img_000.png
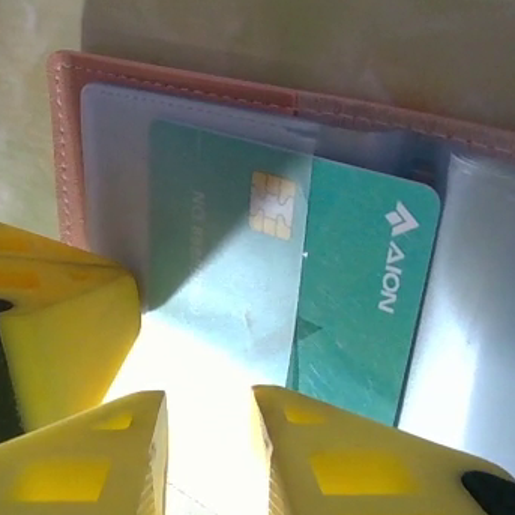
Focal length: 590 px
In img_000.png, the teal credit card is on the right.
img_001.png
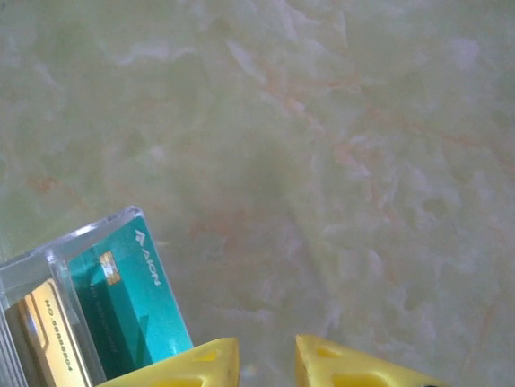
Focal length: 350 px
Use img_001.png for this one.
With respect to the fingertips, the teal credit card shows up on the left side of the frame.
